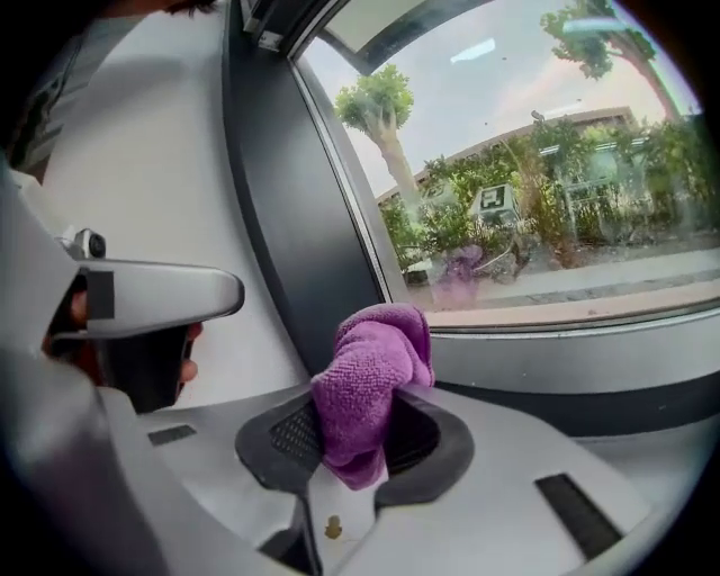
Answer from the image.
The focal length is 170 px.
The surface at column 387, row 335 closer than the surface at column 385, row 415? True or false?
false
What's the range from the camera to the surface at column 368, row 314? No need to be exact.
11 centimeters
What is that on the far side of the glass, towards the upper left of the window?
A tree with green leaves
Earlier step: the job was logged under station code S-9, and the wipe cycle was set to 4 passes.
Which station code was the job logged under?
S-9
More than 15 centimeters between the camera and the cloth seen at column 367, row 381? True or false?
false
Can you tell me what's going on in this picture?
A gripper is holding a bunched purple cloth beside a window that looks out on trees and shrubs.
